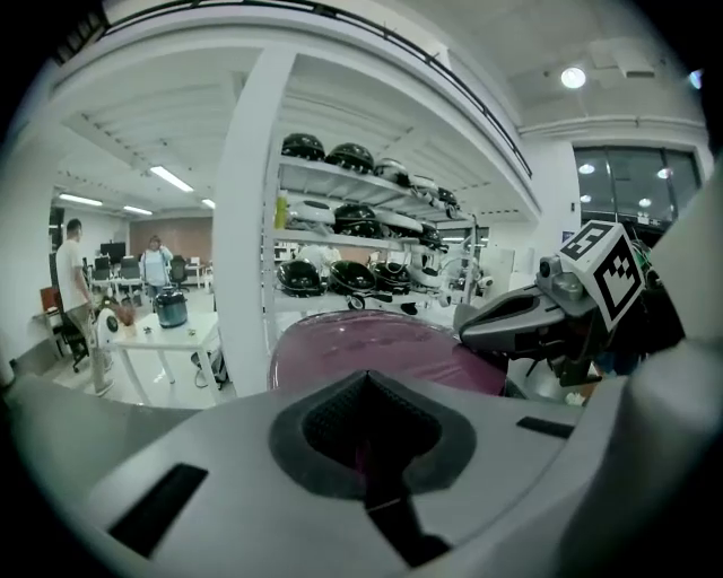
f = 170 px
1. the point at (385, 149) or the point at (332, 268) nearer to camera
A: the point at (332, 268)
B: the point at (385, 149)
A
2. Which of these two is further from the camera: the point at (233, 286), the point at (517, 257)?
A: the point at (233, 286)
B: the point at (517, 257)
B
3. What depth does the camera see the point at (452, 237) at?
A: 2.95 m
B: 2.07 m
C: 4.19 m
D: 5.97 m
D
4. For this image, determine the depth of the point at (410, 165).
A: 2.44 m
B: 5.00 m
A
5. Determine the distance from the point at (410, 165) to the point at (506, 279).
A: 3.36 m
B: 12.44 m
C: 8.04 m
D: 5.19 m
A
